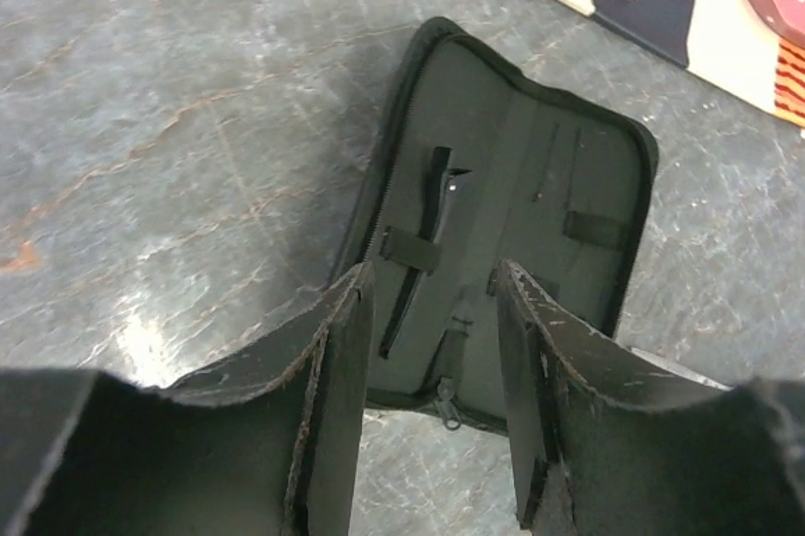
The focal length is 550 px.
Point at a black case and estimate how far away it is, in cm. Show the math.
Location: (496, 166)
Endpoints: (440, 415), (541, 86)
Size in the image = sqrt((541 - 440)^2 + (415 - 86)^2) = 344 px
True size: about 21.2 cm
Distance from the camera = focal length * true size / size in the image = 550 * 21.2 / 344 = 33.9 cm
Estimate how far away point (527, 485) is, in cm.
9.5
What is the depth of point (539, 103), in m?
0.36
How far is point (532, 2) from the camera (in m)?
0.36
